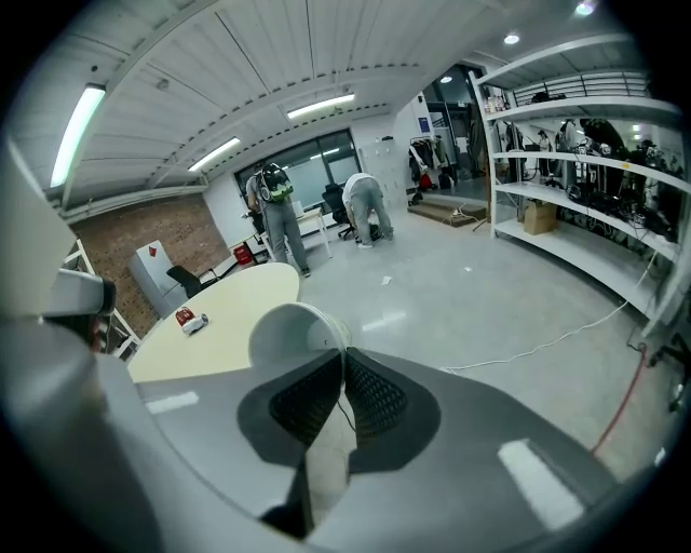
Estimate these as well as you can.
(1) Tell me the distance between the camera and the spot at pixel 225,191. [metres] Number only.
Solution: 3.82
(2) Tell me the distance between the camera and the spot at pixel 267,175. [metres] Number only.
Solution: 1.61
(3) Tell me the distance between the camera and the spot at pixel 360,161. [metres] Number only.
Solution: 4.05
